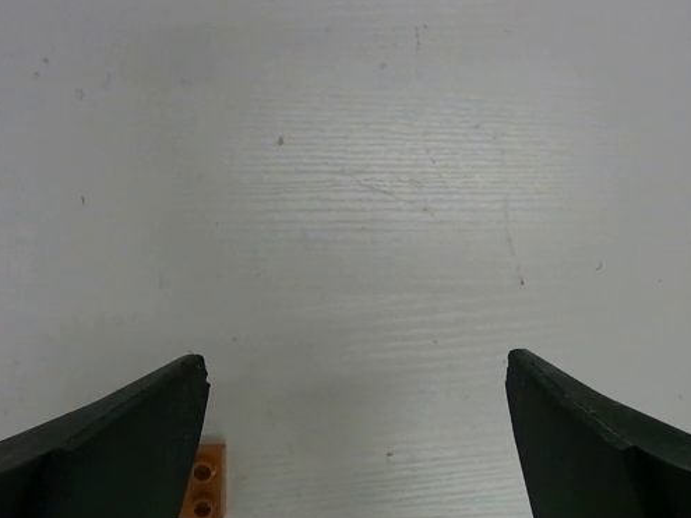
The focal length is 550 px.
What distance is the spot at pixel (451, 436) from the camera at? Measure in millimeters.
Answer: Close to 247 millimeters.
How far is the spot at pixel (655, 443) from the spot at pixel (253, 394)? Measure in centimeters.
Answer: roughly 19.0 centimeters
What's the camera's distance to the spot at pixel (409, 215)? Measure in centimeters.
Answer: It's roughly 24.6 centimeters from the lens.
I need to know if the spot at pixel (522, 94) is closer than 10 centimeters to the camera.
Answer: No
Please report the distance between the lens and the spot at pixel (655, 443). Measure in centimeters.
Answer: About 7.8 centimeters.
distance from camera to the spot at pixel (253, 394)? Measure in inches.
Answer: Roughly 9.6 inches from the viewpoint.
